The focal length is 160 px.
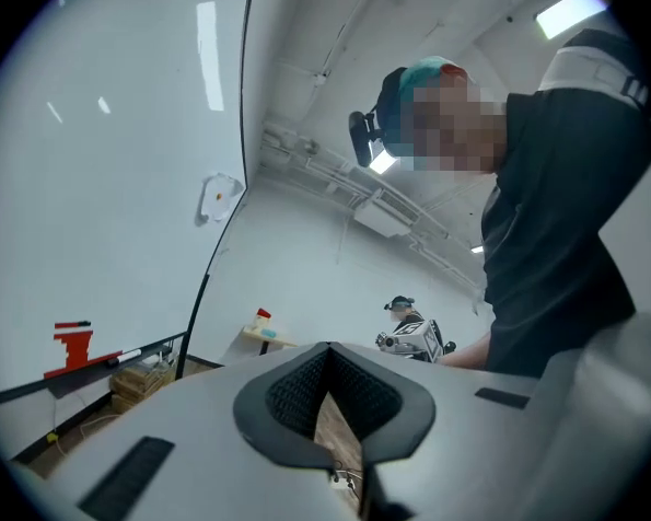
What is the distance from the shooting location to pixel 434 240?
121.94 inches

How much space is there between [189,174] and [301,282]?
2105 millimetres

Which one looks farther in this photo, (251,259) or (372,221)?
(372,221)

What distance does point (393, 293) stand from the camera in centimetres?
298.6

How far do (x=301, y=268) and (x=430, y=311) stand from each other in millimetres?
3001

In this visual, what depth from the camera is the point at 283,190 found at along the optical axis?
8.618 feet

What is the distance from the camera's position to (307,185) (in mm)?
2737

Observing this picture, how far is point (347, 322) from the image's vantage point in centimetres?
254.3

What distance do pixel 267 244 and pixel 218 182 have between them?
1830mm

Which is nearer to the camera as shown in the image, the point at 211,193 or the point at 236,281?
the point at 211,193

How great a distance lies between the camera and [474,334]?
12.525 ft

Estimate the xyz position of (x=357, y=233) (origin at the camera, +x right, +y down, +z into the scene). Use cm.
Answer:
(57.6, -48.9, 295.4)

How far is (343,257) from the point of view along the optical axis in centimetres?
275.4

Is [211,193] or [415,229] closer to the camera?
[211,193]

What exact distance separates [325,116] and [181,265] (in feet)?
7.07

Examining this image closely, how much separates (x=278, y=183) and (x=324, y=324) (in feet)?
7.96

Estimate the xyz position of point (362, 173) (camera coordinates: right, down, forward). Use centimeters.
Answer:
(55.2, -129.8, 226.6)

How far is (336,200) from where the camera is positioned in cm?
288.1

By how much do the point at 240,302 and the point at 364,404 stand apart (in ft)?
7.71

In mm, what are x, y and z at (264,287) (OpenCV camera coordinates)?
(-850, 374, 2210)

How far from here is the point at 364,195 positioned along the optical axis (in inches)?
101.94

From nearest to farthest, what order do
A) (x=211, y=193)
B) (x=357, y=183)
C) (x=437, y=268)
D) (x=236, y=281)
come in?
(x=211, y=193) < (x=236, y=281) < (x=357, y=183) < (x=437, y=268)

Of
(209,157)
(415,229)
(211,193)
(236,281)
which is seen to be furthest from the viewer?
(415,229)
